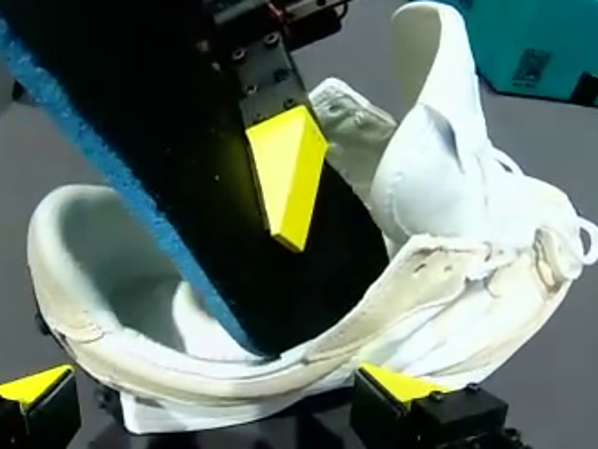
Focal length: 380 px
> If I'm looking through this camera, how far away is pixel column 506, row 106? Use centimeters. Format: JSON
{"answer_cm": 33.6}
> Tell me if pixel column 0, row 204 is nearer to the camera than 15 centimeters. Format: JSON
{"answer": false}
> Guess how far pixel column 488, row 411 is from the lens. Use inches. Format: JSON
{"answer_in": 2.9}
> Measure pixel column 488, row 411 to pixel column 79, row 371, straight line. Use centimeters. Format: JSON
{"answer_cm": 19.4}
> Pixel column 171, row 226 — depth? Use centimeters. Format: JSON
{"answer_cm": 7.7}
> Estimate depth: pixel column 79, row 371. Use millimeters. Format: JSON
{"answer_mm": 173}
